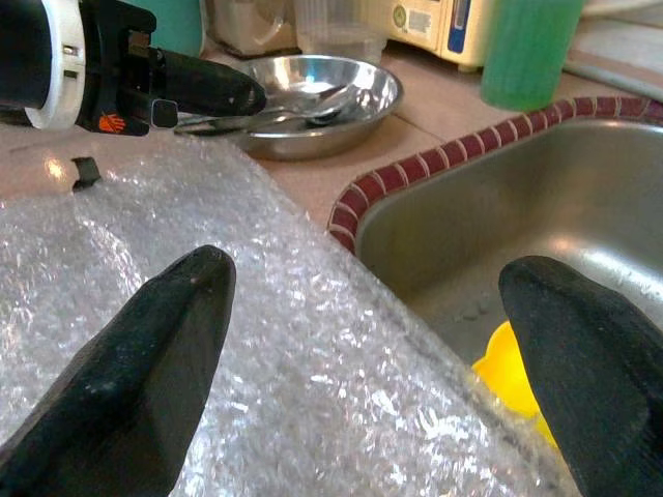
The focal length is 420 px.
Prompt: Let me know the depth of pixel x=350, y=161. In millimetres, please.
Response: 283 millimetres

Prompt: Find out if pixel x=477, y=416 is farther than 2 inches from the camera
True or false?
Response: true

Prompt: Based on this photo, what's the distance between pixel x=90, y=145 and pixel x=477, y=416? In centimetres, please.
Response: 32.9 centimetres

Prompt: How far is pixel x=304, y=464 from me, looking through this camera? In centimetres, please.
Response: 11.9 centimetres

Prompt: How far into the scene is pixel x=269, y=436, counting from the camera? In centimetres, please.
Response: 12.5 centimetres

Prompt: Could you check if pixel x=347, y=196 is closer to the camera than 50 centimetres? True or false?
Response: true

